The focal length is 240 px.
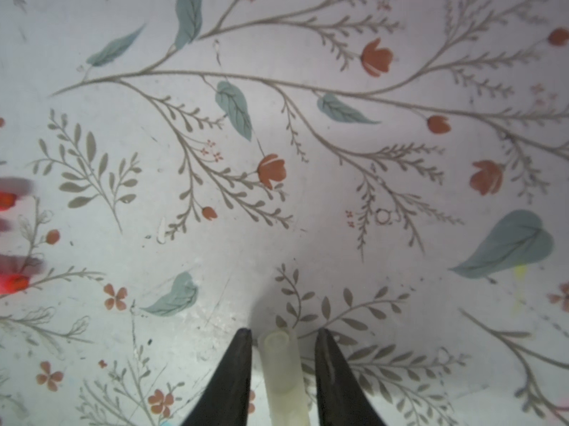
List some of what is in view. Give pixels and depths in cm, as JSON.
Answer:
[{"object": "pale cap", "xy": [283, 368], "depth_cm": 9.7}]

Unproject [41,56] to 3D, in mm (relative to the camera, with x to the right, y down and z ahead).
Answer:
(-103, -62, 99)

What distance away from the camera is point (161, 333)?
107 mm

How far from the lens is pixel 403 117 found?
0.282 ft

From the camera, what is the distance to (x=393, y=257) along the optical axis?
0.301 feet

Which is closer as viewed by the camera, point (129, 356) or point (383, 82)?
point (383, 82)

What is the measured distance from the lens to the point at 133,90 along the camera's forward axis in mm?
96

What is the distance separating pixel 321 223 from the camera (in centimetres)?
9.3

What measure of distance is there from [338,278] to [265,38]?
0.297 feet

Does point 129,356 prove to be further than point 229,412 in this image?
Yes

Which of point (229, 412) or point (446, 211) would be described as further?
point (446, 211)

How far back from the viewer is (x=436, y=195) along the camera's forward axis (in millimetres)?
87

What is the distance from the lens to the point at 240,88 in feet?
0.299

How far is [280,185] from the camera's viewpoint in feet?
0.307

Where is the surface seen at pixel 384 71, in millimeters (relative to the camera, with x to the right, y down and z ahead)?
(36, -48, 85)

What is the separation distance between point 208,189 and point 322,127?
0.051m

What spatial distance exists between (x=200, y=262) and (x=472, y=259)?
0.106 metres

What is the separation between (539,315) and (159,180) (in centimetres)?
15.3
